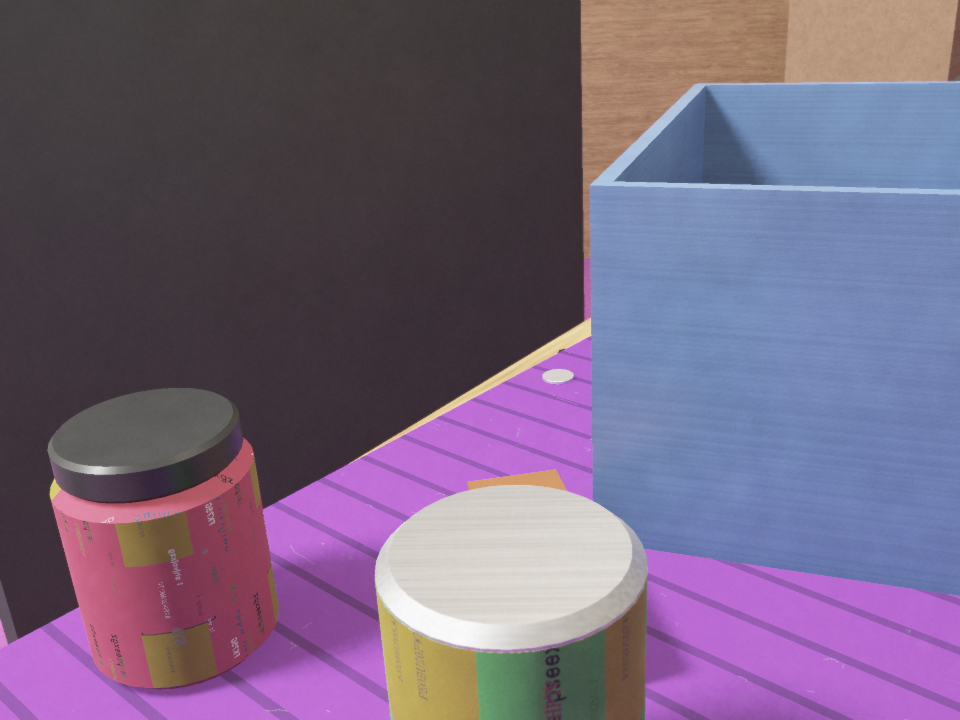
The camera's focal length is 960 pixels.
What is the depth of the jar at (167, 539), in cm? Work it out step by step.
Real span: about 11.7 cm
Endpoints: (131, 394), (203, 681)
Span in pixels = sqrt((203 - 131)^2 + (681 - 394)^2) = 296 px
Distance from the camera = focal length * real span / span in pixels = 960 * 11.7 / 296 = 37.9 cm
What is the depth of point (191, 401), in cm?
38.5
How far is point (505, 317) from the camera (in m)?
1.10
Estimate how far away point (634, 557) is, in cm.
25.5
